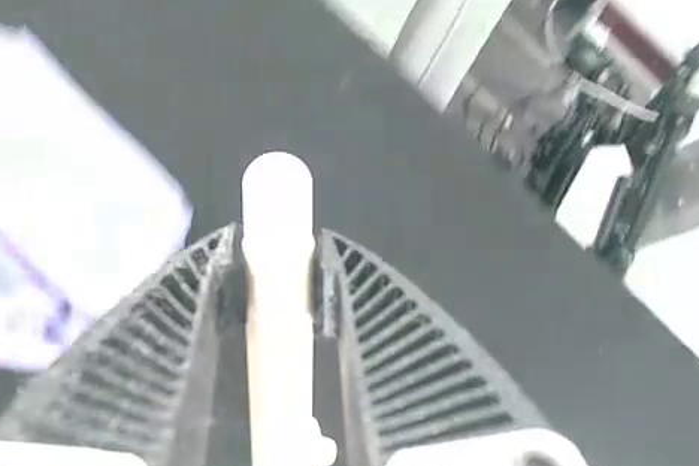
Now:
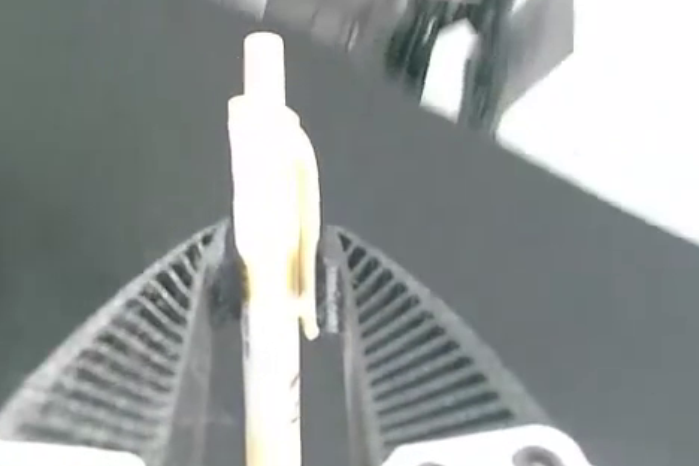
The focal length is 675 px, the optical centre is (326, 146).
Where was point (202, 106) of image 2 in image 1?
[381, 213]
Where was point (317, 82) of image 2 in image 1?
[491, 221]
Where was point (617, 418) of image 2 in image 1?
out of view
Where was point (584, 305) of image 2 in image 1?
out of view
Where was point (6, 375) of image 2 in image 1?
hidden
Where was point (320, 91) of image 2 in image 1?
[491, 231]
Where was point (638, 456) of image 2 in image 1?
out of view
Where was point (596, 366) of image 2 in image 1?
out of view
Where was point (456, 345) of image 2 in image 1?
on the gripper
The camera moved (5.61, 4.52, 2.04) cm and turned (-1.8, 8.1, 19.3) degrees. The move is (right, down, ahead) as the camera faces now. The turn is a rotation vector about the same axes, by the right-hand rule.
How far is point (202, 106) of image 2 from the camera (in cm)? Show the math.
Same point in image 1: (381, 213)
Lens distortion: small
With the camera's turn undone = (381, 213) rotated by (1.8, -8.1, -19.3) degrees = (303, 186)
Parallax in x = 303 - 202 = 101 px
Pixels from centre = 303 - 326 = -23 px
Depth = (focal length · move right - pixels from centre · move ahead) / parallax = (675 · 5.61 - (-23) · 2.04) / 101 = (3786.75 - (-46.92)) / 101 = 3833.67 / 101 = 38.0 cm
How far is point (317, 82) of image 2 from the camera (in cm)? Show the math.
Same point in image 1: (491, 221)
Lens distortion: small
With the camera's turn undone = (491, 221) rotated by (1.8, -8.1, -19.3) degrees = (406, 157)
Parallax in x = 406 - 317 = 89 px
Pixels from centre = 406 - 326 = 80 px
Depth = (focal length · move right - pixels from centre · move ahead) / parallax = (675 · 5.61 - 80 · 2.04) / 89 = (3786.75 - 163.2) / 89 = 3623.55 / 89 = 40.7 cm
